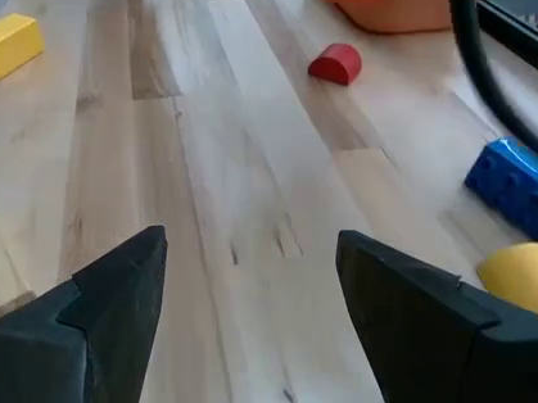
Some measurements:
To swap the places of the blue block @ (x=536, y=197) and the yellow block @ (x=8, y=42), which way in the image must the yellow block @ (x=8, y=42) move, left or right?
Right.
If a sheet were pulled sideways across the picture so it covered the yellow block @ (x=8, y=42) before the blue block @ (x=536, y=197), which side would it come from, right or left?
Left.
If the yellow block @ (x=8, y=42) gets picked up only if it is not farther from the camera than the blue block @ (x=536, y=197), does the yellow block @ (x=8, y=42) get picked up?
No.
